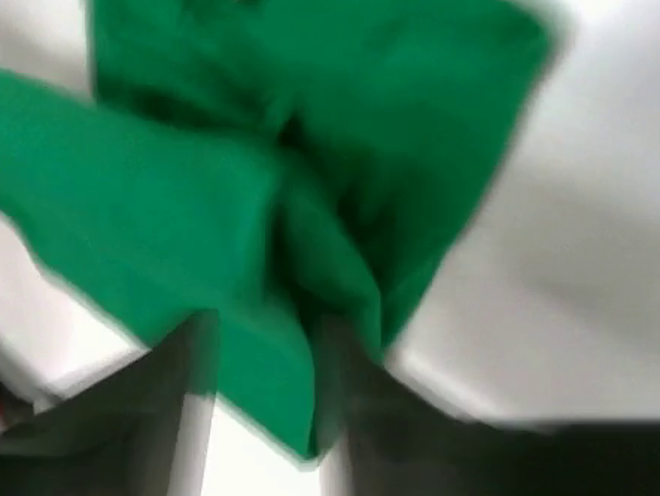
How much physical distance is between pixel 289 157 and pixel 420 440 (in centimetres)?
18.9

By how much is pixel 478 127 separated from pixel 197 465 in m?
0.323

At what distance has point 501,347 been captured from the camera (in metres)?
0.241

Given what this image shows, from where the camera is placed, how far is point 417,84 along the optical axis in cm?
21.3

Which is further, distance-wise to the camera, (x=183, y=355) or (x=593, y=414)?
(x=593, y=414)

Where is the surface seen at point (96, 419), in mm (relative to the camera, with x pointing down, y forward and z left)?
(24, 78, 32)

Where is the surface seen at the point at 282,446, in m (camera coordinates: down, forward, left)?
(0.112, 0.327, 0.027)

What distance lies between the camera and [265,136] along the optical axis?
254mm

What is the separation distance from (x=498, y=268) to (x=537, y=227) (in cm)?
2.3

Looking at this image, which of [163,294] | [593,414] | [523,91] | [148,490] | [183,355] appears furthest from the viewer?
[163,294]

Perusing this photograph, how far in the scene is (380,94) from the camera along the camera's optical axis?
8.78 inches

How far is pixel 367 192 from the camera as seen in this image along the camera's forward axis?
0.239 metres

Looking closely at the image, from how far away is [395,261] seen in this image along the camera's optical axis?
9.52 inches

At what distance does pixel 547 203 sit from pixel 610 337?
54 mm

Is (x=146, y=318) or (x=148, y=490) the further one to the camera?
(x=146, y=318)

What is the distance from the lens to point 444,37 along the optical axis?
0.202 metres

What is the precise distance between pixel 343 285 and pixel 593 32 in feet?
0.395

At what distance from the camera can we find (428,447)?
2.55 inches

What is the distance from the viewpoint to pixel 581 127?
19.3cm

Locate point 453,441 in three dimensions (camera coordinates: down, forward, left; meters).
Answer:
(0.022, 0.066, -0.014)

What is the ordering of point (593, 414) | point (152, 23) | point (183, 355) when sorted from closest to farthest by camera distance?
point (183, 355)
point (593, 414)
point (152, 23)

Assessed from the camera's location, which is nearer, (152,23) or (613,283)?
(613,283)

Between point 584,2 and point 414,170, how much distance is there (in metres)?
0.078
